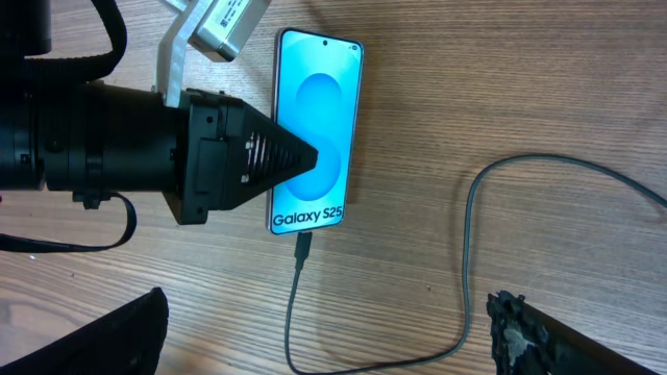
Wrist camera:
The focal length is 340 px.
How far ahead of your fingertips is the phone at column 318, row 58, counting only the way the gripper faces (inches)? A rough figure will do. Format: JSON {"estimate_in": 7}
